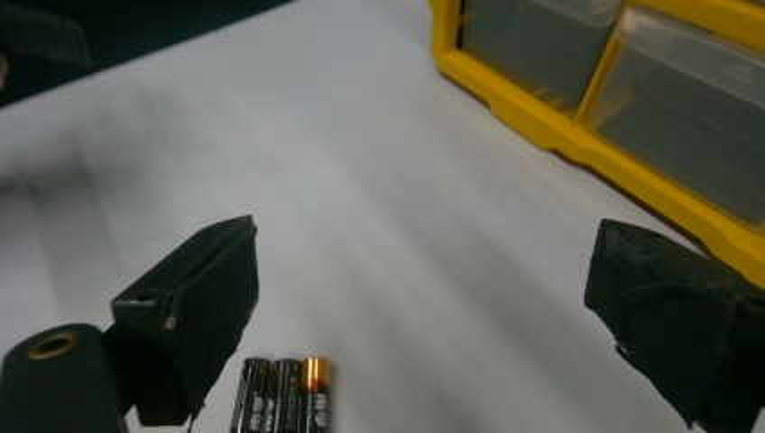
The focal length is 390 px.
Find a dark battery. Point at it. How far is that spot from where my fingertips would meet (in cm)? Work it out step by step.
Where the fingertips would meet: at (412, 239), depth ≈ 11.2 cm
Dark battery: at (282, 403), depth ≈ 18.0 cm
Forward = object depth - fingertip depth = 18.0 - 11.2 = 6.8 cm
Right of the fingertips ≈ -5.5 cm
Down from the fingertips ≈ 8.0 cm
Total distance = sqrt(forward^2 + right^2 + down^2) = sqrt(6.8^2 + (-5.5)^2 + 8.0^2) = 11.9 cm
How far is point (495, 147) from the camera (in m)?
0.29
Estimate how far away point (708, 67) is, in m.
0.18
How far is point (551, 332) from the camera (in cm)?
20.9
